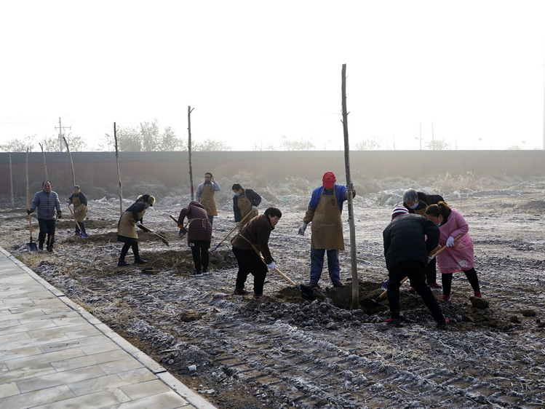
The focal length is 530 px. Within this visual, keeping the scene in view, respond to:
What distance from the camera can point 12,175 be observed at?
34.7 m

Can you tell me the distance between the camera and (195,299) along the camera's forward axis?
707cm

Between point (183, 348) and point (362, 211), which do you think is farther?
point (362, 211)

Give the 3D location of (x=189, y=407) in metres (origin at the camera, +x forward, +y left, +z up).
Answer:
(3.62, 0.56, -1.38)

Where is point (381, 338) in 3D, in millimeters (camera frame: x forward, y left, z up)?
(5014, -1054, -1289)

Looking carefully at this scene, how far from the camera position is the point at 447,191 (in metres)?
31.3

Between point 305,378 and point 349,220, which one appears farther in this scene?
point 349,220

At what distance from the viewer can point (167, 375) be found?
4201mm

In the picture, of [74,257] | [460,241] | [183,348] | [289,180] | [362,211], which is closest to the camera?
[183,348]

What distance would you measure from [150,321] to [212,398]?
2.39 m

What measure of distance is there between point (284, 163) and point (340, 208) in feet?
102

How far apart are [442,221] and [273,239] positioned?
8.16 metres

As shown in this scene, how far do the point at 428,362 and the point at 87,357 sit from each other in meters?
2.93

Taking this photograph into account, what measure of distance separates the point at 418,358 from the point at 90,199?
33103 millimetres

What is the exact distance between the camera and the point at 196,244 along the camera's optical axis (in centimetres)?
880

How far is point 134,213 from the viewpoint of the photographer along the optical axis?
379 inches

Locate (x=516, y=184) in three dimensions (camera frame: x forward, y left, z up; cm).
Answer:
(3757, -1790, 147)

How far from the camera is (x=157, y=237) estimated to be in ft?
47.8

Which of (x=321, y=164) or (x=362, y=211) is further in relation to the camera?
(x=321, y=164)

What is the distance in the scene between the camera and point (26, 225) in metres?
19.5

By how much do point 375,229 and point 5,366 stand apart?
1264 centimetres

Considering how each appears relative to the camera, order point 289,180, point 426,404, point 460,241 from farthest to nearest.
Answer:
1. point 289,180
2. point 460,241
3. point 426,404

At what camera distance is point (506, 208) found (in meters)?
21.2
